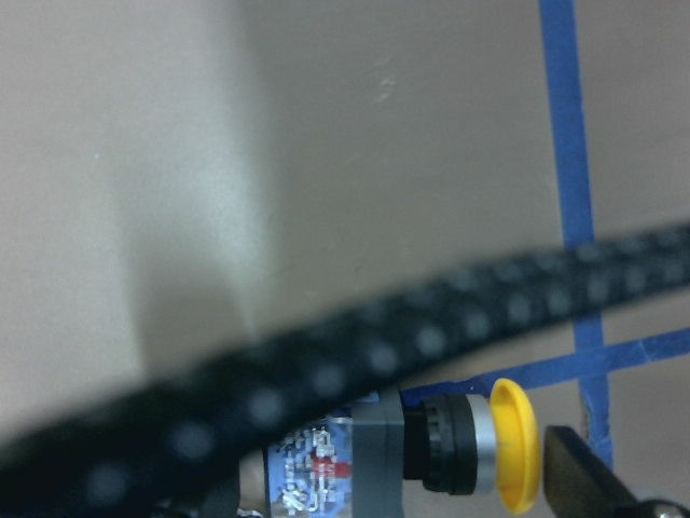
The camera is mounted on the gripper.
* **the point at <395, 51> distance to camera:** 14.4 cm
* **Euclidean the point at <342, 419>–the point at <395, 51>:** 10.4 cm
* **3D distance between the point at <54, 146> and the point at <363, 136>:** 9.0 cm
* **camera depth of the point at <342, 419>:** 13.3 cm
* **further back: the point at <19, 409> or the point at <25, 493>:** the point at <19, 409>
